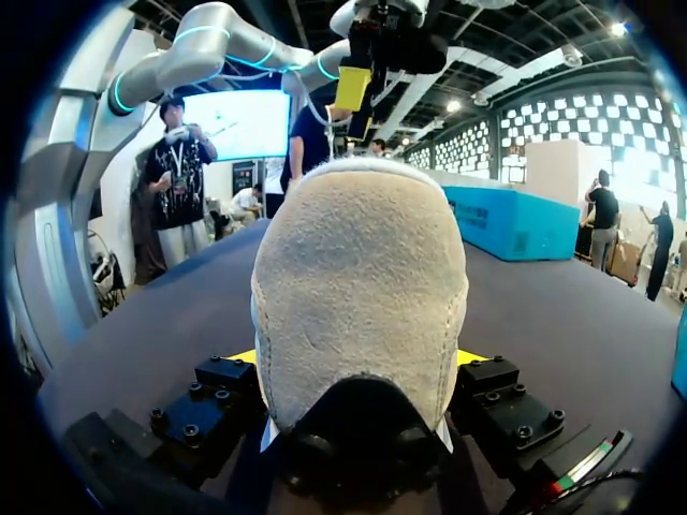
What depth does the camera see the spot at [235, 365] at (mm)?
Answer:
75 mm.
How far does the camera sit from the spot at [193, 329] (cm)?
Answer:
16.9 cm.
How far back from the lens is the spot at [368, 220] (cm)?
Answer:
5.8 cm.
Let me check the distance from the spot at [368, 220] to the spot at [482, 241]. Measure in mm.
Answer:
488 mm.
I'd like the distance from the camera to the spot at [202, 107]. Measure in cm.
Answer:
122.4 cm.
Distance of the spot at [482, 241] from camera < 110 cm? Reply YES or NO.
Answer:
YES.
